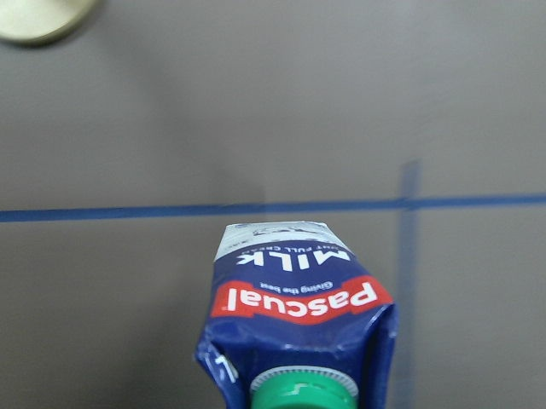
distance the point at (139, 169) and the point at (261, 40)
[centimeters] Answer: 14.7 centimeters
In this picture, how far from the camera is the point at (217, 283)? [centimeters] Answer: 17.6 centimeters
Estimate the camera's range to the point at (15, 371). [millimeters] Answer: 334 millimeters
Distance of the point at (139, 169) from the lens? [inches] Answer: 13.0 inches
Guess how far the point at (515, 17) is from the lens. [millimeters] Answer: 336 millimeters
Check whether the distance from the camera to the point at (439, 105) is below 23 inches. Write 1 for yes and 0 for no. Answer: 1
